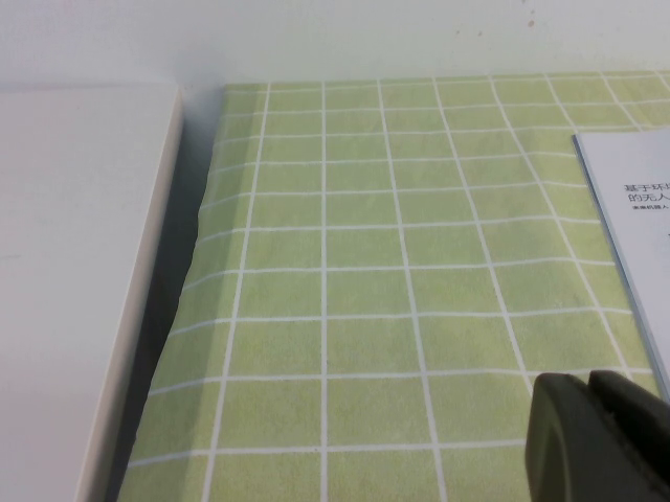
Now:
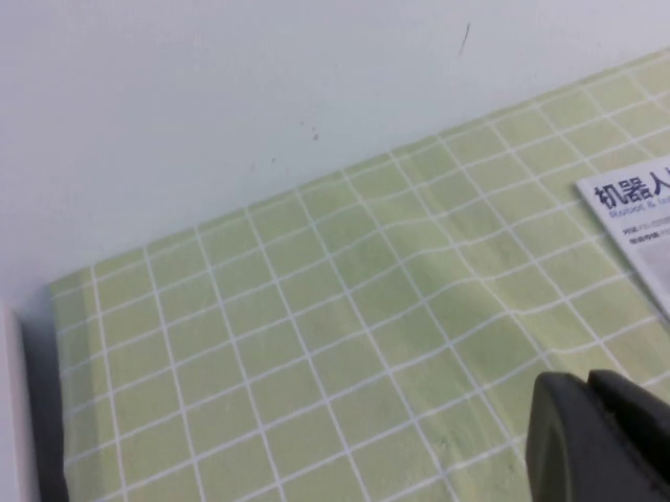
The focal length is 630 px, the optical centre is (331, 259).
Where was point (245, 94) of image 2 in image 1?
out of view
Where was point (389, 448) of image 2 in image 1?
[539, 278]
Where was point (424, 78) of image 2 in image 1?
out of view
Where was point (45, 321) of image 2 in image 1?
[205, 127]
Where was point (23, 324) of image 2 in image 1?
[185, 121]
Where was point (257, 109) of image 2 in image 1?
out of view
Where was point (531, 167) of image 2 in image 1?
out of view
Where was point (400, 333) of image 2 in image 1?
[575, 197]
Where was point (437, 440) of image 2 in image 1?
[597, 286]
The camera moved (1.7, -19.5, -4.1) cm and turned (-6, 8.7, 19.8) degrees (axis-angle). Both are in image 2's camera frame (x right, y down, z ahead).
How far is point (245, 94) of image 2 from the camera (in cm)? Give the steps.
In image 1: out of view, so can't triangulate
Depth ≈ 54.4 cm
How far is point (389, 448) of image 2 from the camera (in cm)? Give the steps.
In image 1: (539, 278)
Lens distortion: small
Without the rotation = (539, 278) rotated by (6, -8.7, -19.8) degrees = (423, 160)
Shift in y = 160 − 448 = -288 px
Pixels from centre = 160 − 259 = -99 px
Depth = (focal length × move down − pixels from centre × move ahead) / shift = (630 × (-19.5) − (-99) × (-4.1)) / (-288) = (-12285 − 405.9) / (-288) = -12690.9 / (-288) = 44.1 cm
